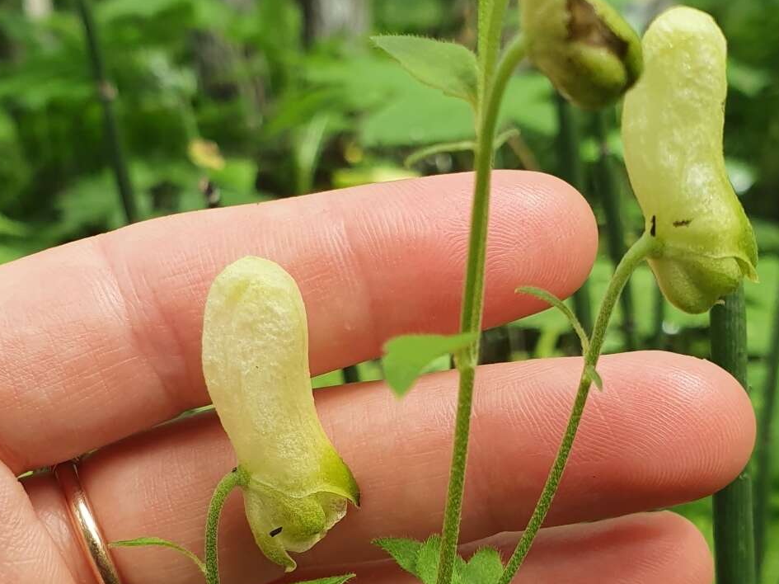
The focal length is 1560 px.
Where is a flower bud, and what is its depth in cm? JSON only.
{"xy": [686, 164], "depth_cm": 13.7}
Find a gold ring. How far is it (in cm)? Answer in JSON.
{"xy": [96, 546], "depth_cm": 18.1}
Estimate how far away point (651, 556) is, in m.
0.183
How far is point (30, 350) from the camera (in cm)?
17.7
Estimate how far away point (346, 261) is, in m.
0.178
